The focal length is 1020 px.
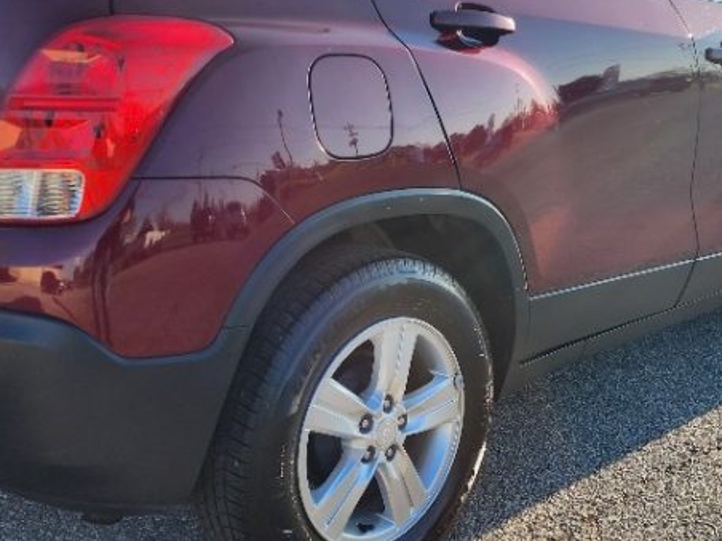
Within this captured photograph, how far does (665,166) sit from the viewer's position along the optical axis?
299cm

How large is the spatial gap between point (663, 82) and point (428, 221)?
0.95 meters

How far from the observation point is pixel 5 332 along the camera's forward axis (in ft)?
6.16

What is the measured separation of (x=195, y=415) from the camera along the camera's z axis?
80.2 inches

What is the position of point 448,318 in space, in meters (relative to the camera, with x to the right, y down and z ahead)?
(0.21, 0.11, 2.43)

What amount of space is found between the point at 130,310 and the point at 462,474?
1.04 meters

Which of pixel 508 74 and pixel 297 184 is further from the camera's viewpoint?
pixel 508 74

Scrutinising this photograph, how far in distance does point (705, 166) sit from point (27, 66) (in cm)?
211

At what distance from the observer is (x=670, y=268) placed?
3114 mm

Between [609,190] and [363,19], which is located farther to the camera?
[609,190]

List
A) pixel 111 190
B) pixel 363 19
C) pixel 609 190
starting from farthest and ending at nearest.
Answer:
pixel 609 190
pixel 363 19
pixel 111 190

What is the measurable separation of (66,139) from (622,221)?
164 centimetres

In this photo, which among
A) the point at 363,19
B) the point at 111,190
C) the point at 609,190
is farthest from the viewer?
the point at 609,190

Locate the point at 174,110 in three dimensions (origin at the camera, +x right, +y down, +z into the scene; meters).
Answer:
(-0.35, -0.30, 1.91)

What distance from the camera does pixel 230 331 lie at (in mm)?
2039

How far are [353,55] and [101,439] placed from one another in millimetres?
938

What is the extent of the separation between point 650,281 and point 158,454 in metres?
1.67

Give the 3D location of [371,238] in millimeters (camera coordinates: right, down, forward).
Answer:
(25, -77, 2421)

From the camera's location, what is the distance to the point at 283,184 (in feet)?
6.74

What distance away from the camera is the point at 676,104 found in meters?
3.00

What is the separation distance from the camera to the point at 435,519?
99.7 inches

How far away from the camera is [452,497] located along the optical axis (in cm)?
256

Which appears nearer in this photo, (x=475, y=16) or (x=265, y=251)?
(x=265, y=251)
